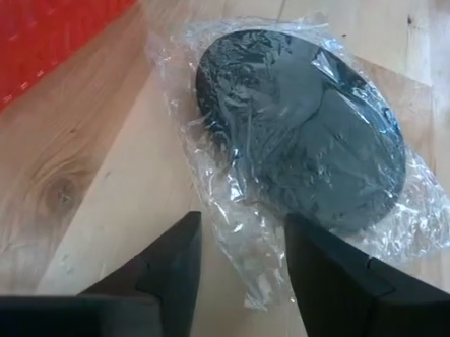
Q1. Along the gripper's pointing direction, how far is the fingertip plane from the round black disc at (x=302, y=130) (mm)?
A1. 23 mm

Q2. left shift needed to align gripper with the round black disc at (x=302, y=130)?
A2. No

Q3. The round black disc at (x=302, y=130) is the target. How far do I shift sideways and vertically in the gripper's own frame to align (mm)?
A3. 21 mm right, 27 mm up

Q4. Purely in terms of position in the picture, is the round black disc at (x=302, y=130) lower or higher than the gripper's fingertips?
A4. Higher

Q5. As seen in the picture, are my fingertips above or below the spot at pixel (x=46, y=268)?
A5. Above

